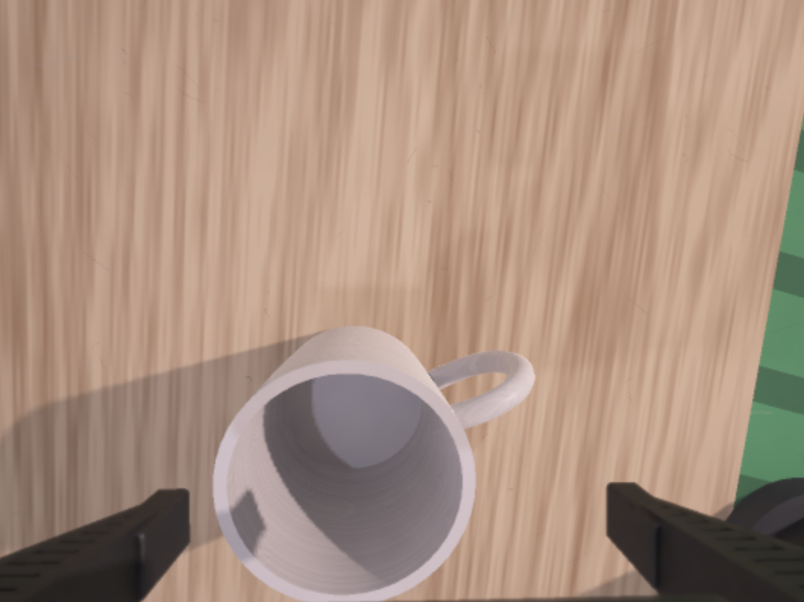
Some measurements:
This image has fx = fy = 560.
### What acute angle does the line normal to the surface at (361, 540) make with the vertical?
87°

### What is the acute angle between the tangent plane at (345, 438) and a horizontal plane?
0°

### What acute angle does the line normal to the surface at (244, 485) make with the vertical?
88°

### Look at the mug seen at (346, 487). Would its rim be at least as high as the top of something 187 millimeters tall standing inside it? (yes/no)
no

